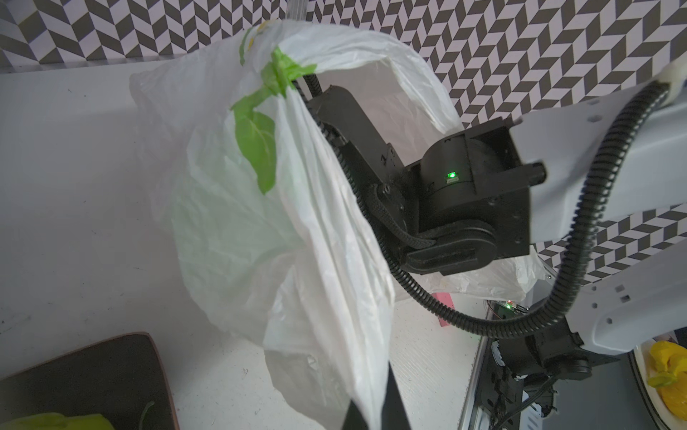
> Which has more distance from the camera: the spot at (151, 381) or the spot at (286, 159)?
The spot at (151, 381)
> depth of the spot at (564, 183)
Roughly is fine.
0.12 m
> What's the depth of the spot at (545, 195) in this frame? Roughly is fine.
0.12 m
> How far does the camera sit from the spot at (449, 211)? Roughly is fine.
0.13 m
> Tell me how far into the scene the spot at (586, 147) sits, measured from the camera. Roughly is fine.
0.11 m
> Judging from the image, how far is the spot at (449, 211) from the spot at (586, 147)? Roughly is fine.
0.07 m
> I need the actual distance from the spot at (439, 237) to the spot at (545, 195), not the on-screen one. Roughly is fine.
0.05 m
